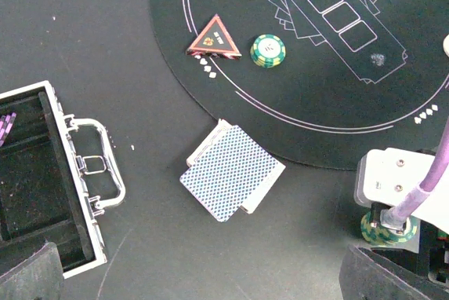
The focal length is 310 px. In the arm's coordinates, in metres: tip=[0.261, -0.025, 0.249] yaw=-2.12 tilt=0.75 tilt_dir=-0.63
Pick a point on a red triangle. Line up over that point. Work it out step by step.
Red triangle: at (215, 42)
Going straight down, the gripper lands at: (186, 257)
Error right in the image: about 0.031 m
Error up in the image: about 0.257 m
Image right, in the arm's axes = (cos(yaw), sin(yaw)) = (cos(-2.12), sin(-2.12)) = (-0.522, -0.853)
Image up, in the arm's axes = (-sin(yaw), cos(yaw)) = (0.853, -0.522)
Move = error right * image right + error up * image up = 0.031 * (-0.522, -0.853) + 0.257 * (0.853, -0.522) = (0.203, -0.161) m
New position = tip + move = (0.261, -0.025) + (0.203, -0.161) = (0.464, -0.186) m
Distance to move = sqrt(0.203^2 + (-0.161)^2) = 0.259 m
Lined up to begin with (within 0.02 m)? 0.259 >= 0.02, so no
